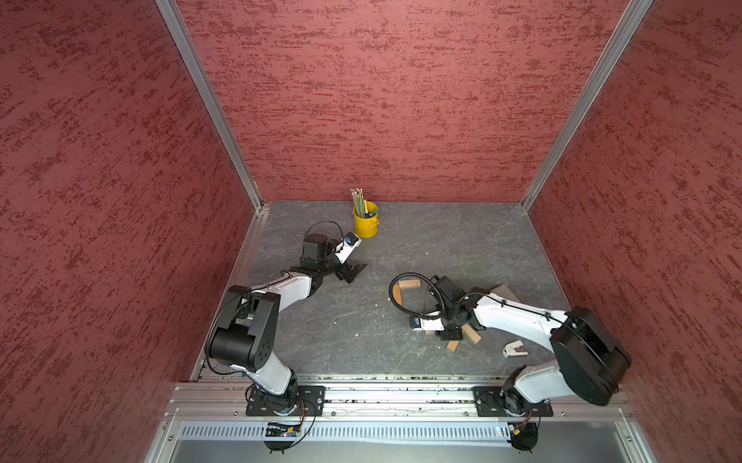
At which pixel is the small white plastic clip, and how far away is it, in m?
(515, 348), 0.832 m
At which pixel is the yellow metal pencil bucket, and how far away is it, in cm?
(366, 228), 107.7 cm
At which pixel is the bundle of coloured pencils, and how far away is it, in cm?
(360, 203), 104.4 cm
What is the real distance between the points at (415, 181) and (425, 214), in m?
0.148
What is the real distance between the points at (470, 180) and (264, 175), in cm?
86.0
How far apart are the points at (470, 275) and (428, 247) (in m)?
0.189
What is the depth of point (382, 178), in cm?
116.6
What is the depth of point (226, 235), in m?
1.030
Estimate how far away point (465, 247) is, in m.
1.095
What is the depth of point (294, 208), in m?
1.219
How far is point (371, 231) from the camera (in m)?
1.112
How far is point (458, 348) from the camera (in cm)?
84.6
